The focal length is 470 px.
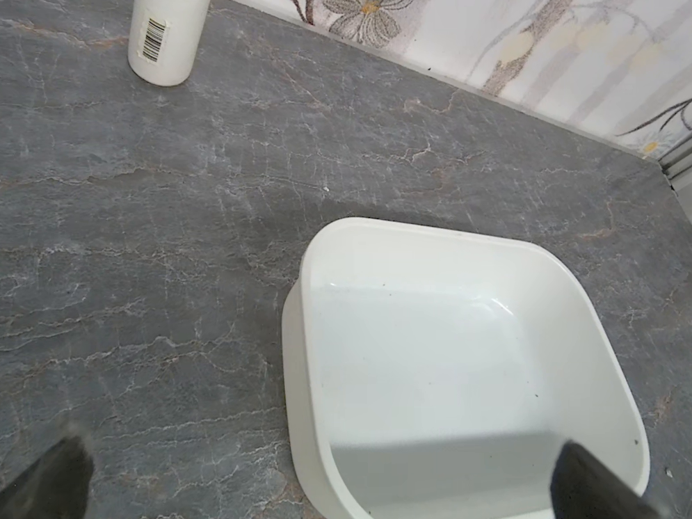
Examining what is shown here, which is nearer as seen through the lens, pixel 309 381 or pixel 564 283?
pixel 309 381

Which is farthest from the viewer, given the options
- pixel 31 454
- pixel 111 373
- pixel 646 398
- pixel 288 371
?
pixel 646 398

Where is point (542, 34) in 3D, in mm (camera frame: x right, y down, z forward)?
(241, -262, 566)

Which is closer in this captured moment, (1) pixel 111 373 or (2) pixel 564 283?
(1) pixel 111 373

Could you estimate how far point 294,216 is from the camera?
0.36m

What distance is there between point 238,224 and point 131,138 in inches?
3.77

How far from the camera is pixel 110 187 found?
0.958ft

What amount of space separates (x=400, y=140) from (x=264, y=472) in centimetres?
30.8

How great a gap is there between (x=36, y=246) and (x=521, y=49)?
0.57 m

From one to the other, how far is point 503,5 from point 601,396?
40.1 centimetres

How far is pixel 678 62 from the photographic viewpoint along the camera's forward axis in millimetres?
639

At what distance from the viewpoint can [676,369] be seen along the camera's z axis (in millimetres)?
512

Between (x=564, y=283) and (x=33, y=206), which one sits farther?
(x=564, y=283)

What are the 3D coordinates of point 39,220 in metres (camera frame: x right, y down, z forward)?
(-0.182, -0.022, 0.262)

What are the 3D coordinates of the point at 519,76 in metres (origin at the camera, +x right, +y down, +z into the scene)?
(0.229, -0.231, 0.615)

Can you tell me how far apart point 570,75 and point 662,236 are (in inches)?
8.98

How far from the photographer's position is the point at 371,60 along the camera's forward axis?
498 millimetres

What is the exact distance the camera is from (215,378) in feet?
0.91

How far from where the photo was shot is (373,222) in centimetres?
30.1

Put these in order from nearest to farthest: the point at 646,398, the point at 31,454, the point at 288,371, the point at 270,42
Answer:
the point at 31,454 < the point at 288,371 < the point at 270,42 < the point at 646,398

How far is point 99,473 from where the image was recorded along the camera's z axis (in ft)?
0.77

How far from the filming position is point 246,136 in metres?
0.37

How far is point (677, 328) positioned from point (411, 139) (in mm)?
355
